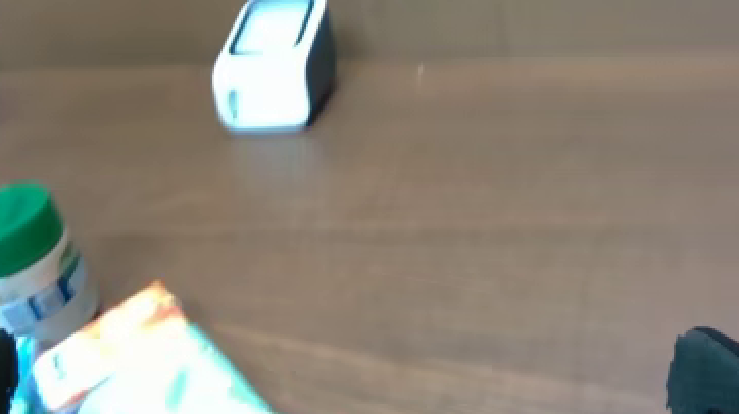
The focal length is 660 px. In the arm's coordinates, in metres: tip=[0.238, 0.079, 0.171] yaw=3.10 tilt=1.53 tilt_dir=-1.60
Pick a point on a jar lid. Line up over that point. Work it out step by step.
Jar lid: pixel (1, 231)
Spot straight below the gripper: below the image
Error right in the image ≈ -0.214 m
Error up in the image ≈ 0.214 m
Image right, in the arm's axes = (cos(yaw), sin(yaw)) = (cos(3.10), sin(3.10)) = (-0.999, 0.042)
Image up, in the arm's axes = (-sin(yaw), cos(yaw)) = (-0.042, -0.999)
Move = error right × image right + error up × image up = -0.214 × (-0.999, 0.042) + 0.214 × (-0.042, -0.999) = (0.205, -0.223) m
Target = tip + move = (0.238, 0.079) + (0.205, -0.223) = (0.443, -0.144) m
Length of the move = √(0.205² + (-0.223)²) = 0.303 m
Lined up before moving (within 0.02 m)? 0.303 ≥ 0.02, so no
